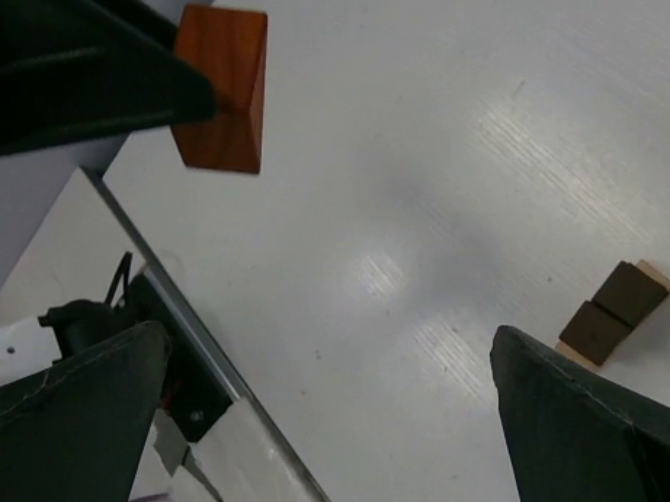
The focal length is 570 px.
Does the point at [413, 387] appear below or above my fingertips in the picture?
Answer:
In the picture, the point at [413, 387] is below the fingertips.
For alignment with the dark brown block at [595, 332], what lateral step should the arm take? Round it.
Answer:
Maybe 0.15 meters to the right.
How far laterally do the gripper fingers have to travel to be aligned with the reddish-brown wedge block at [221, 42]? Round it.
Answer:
That's 0.04 meters to the left.
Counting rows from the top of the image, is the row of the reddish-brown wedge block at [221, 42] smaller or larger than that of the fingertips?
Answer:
The row number is smaller for the reddish-brown wedge block at [221, 42].
